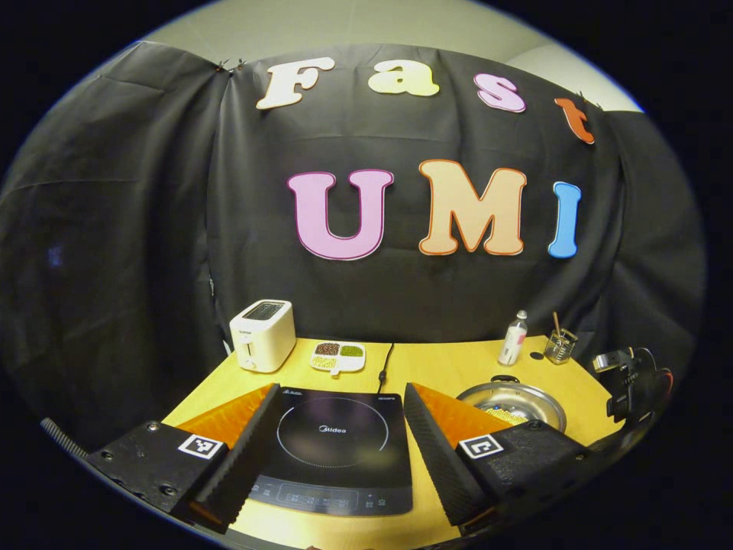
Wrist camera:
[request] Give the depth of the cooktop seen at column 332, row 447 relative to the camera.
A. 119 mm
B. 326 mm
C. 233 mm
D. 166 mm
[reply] B
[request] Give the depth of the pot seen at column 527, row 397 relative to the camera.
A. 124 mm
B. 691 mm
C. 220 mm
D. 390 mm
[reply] D
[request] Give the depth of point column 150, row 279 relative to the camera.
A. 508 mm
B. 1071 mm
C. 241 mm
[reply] A
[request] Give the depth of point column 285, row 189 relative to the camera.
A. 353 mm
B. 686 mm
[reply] B
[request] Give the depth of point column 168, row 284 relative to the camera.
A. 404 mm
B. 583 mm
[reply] B
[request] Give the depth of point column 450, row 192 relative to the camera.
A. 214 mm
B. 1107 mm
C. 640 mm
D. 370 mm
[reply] C
